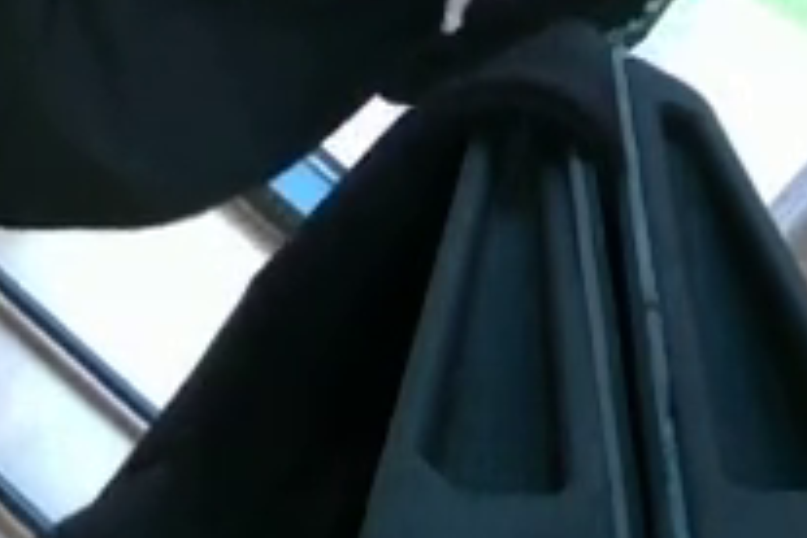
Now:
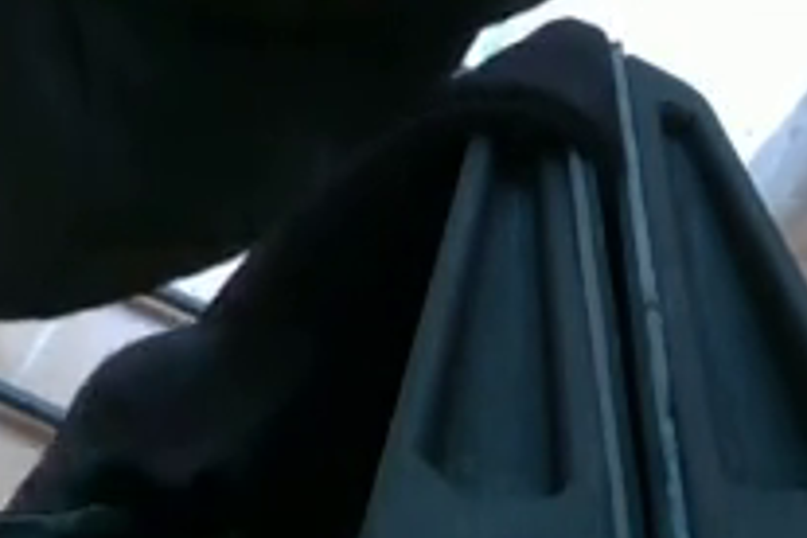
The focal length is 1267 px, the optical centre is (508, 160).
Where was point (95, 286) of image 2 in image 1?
[4, 196]
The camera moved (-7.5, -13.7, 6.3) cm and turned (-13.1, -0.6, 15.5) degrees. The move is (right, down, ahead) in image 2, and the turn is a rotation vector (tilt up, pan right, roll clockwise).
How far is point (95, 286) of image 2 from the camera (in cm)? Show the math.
In image 1: (4, 196)
Lens distortion: small
Without the rotation = (4, 196) rotated by (13.1, 0.6, -15.5) degrees = (4, 41)
Shift in y = 41 − 286 = -245 px
Pixels from centre = 41 − 160 = -119 px
Depth = (focal length × move down − pixels from centre × move ahead) / shift = (1267 × (-13.7) − (-119) × 6.3) / (-245) = (-17357.9 − (-749.7)) / (-245) = -16608.2 / (-245) = 67.8 cm
